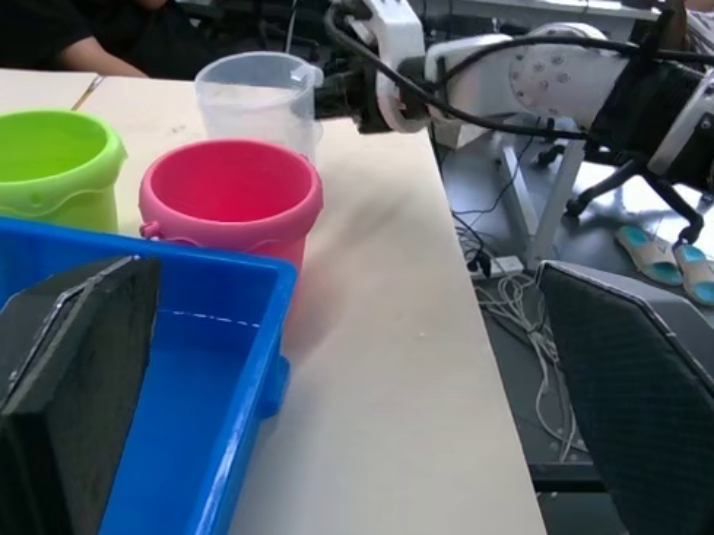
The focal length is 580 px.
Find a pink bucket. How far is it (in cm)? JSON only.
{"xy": [243, 195], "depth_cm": 40.7}
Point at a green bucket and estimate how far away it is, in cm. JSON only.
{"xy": [62, 186], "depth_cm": 34.0}
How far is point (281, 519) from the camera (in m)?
0.280
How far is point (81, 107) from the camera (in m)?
0.644
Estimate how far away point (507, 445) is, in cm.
33.2
